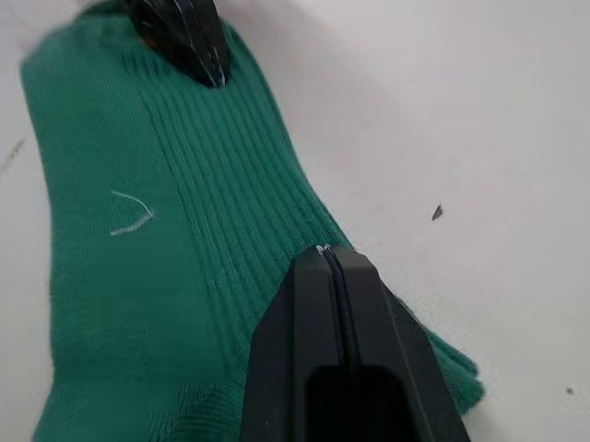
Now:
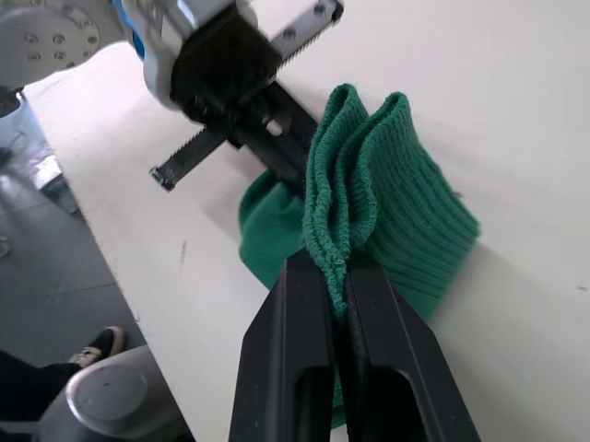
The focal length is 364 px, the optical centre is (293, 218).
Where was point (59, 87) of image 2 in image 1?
out of view
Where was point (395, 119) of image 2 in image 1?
moved
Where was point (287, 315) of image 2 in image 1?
on the gripper
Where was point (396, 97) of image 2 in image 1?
moved
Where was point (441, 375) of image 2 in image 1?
on the gripper
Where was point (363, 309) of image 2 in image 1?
on the gripper
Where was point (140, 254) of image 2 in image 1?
out of view
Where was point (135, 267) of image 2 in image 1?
out of view
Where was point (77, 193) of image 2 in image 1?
out of view
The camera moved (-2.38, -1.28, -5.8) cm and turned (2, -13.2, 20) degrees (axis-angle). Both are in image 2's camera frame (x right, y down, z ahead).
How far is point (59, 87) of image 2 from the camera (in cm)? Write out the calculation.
In image 1: out of view, so can't triangulate
Depth ≈ 41.0 cm
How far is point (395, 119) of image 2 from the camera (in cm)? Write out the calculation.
In image 1: it moved, so can't triangulate
Depth ≈ 9.9 cm
